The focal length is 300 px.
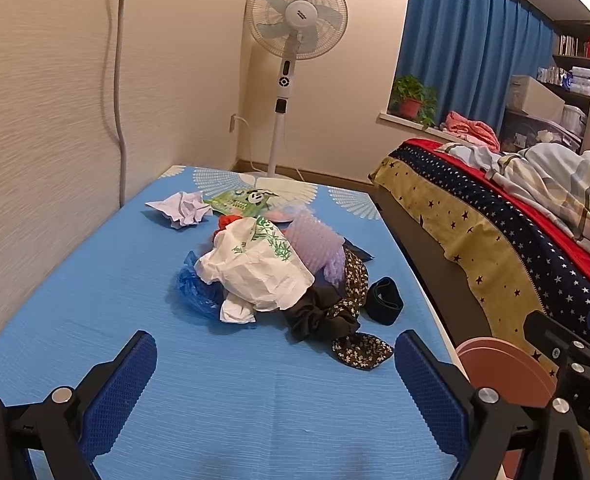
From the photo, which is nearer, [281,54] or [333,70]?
[281,54]

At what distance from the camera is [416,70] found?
1933mm

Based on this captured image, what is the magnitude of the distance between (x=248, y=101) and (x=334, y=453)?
1.63m

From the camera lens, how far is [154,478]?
0.450ft

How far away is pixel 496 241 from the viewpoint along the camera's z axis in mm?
528

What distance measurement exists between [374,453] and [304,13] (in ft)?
4.44

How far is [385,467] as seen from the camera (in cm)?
17.6

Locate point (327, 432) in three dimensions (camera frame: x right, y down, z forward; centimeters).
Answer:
(2.8, 15.1, 20.1)

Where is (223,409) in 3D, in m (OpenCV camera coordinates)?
(-0.055, 0.132, 0.203)

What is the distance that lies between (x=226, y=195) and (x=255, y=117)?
1.17 meters

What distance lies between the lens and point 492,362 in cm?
38.0

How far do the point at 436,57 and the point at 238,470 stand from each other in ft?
8.67

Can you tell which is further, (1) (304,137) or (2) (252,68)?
(1) (304,137)

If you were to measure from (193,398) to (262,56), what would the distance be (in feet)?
5.33

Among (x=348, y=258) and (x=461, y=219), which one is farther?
(x=461, y=219)

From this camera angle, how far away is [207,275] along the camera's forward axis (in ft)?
0.92

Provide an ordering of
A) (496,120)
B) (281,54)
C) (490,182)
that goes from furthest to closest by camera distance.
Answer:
(496,120) > (281,54) > (490,182)

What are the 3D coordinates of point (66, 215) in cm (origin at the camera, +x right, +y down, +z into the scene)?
(-27.7, -3.3, 28.7)

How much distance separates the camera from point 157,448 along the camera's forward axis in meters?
0.16

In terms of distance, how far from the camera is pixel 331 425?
20.6 cm

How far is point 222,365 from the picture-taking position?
24.1 cm

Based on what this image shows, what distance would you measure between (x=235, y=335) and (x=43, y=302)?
213 millimetres

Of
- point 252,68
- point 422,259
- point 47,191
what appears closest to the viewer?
point 47,191
